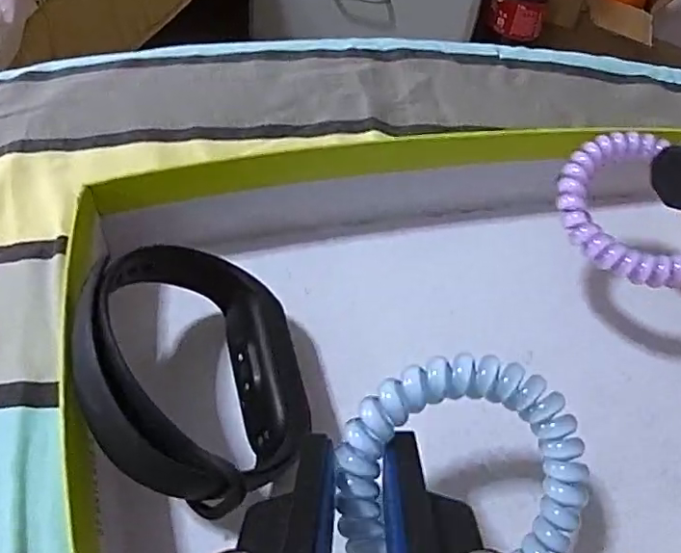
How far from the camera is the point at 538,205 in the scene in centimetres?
20.2

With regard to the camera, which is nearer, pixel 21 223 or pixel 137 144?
pixel 21 223

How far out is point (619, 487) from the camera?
145 mm

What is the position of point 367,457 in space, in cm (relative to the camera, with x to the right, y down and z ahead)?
(0.5, 3.5, 11.1)

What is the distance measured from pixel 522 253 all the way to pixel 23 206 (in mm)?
173

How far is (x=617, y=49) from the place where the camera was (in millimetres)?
1013

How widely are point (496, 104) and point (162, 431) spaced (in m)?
0.196

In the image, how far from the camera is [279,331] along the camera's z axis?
0.147 meters

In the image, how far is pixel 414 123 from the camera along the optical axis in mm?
228

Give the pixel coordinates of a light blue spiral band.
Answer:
(543, 406)

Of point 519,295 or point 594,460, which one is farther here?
point 519,295

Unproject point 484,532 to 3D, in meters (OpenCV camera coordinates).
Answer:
(0.036, 0.064, 0.135)

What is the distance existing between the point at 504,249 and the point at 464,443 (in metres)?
0.070

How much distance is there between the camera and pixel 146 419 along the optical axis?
113 millimetres

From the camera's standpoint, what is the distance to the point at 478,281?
7.14 inches

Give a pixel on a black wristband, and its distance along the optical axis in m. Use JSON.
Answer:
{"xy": [170, 366], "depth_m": 0.156}

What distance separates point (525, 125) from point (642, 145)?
0.079m

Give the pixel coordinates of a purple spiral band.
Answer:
(595, 233)

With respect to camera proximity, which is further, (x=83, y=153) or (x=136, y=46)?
(x=136, y=46)

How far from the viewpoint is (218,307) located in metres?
0.168
